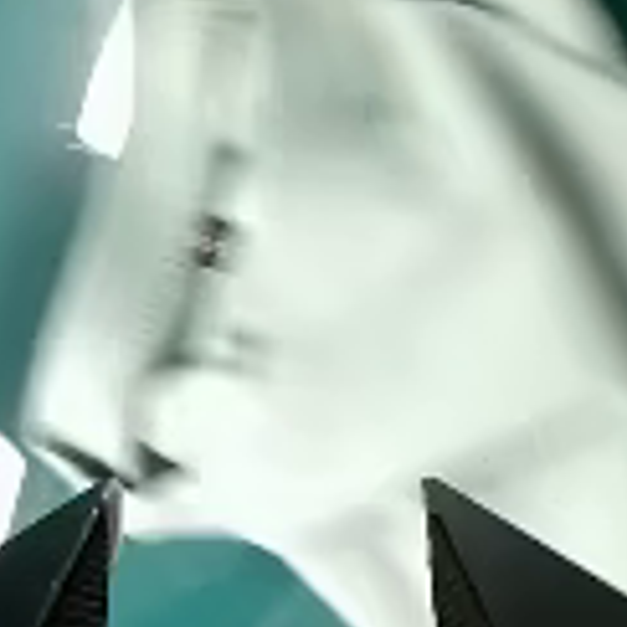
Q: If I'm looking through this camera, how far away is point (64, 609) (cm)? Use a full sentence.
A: The camera sees point (64, 609) at a depth of 13.5 centimeters.
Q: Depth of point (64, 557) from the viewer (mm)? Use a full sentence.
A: In camera coordinates, point (64, 557) has a depth of 136 millimeters.
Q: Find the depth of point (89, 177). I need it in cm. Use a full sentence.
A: Point (89, 177) sits 42.4 centimeters from the camera.
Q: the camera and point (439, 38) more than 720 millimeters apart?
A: no
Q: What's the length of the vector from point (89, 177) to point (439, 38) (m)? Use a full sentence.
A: The straight-line distance between point (89, 177) and point (439, 38) is 0.170 meters.
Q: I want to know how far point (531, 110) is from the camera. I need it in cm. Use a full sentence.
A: The estimated depth of point (531, 110) from the camera is 29.3 centimeters.
